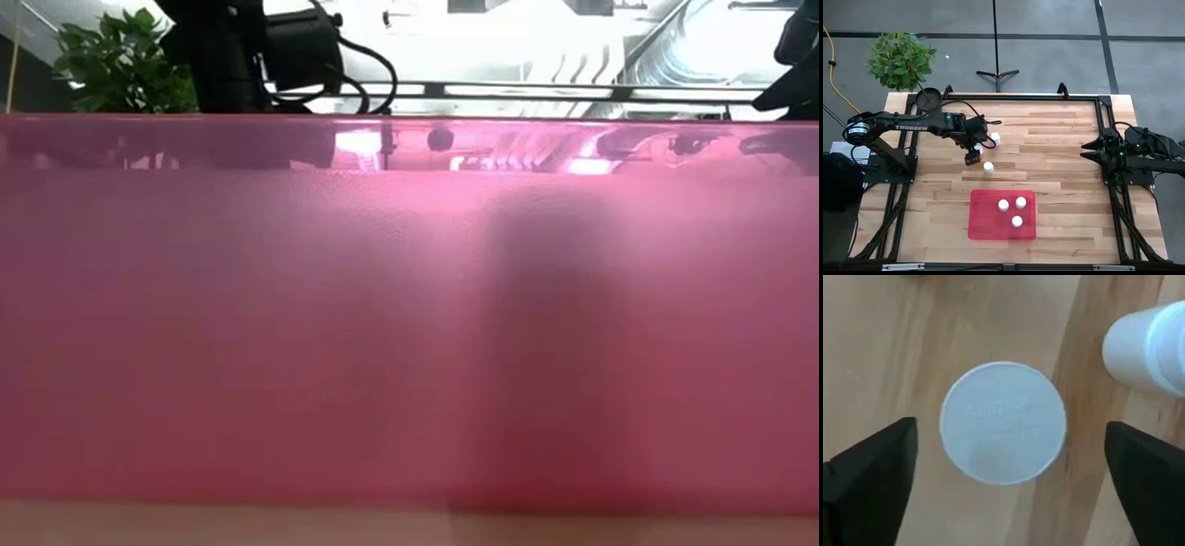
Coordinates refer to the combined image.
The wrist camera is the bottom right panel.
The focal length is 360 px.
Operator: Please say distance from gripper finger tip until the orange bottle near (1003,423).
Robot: 1.6 cm
